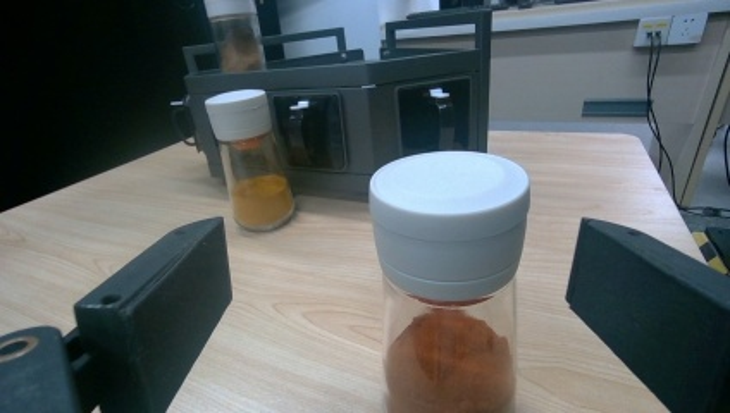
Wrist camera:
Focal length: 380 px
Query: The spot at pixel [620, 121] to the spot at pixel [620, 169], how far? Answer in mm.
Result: 1395 mm.
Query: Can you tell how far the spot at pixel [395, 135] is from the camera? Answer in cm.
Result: 41.0 cm.
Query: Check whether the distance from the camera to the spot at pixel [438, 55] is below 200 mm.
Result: Nope.
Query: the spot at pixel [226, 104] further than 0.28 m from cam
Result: Yep.
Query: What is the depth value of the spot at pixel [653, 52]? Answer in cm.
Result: 142.8 cm.
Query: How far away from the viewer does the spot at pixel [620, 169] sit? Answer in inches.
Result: 18.1 in.
